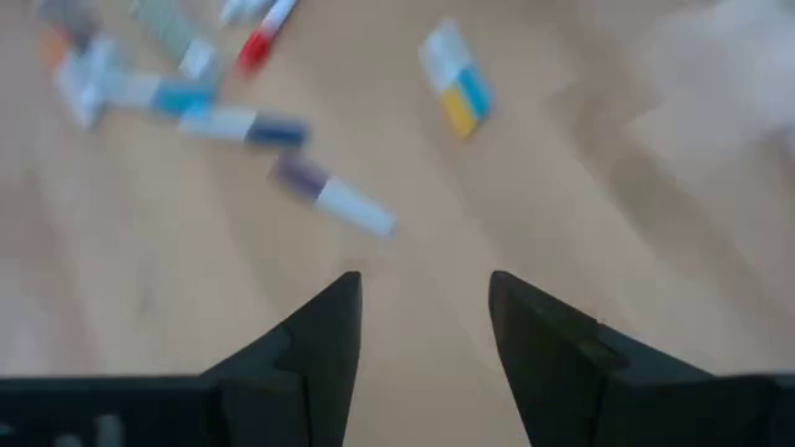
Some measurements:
Taking its longest dimension, the marker at pixel column 336, row 198 measures about 3.6 inches.
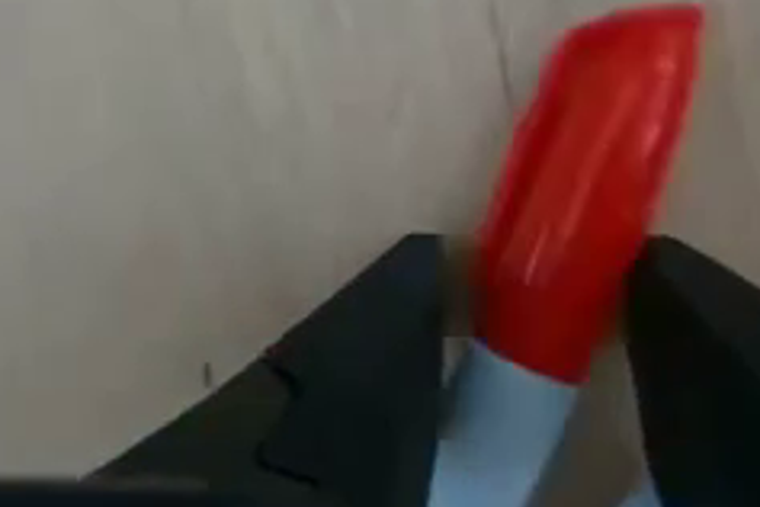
Taking its longest dimension, the red cap at pixel column 604, row 123 measures about 1.3 inches.
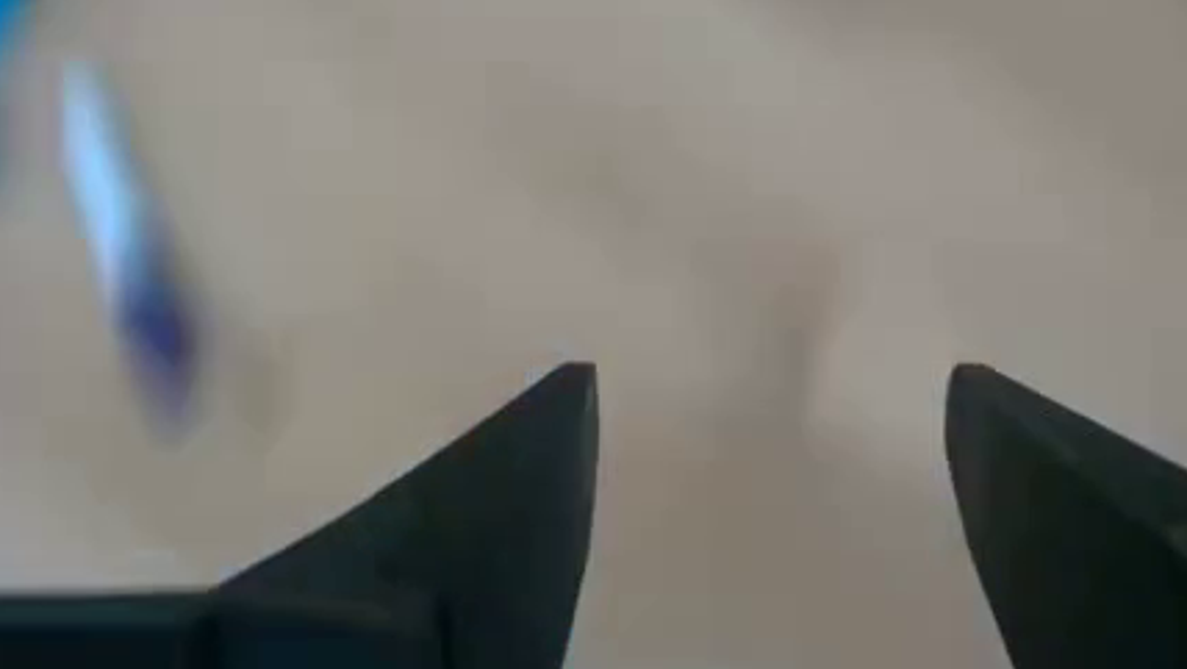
Taking its longest dimension, the blue marker at pixel column 117, row 217 measures about 4.1 inches.
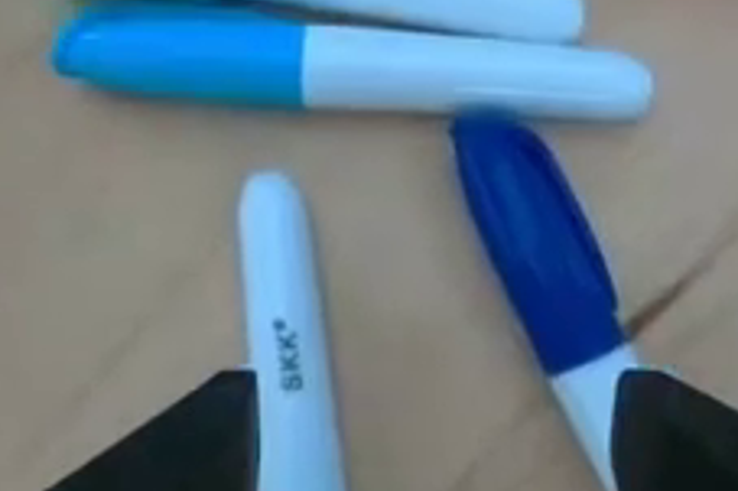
Taking its longest dimension, the light-blue-capped marker at pixel column 144, row 47 measures about 3.5 inches.
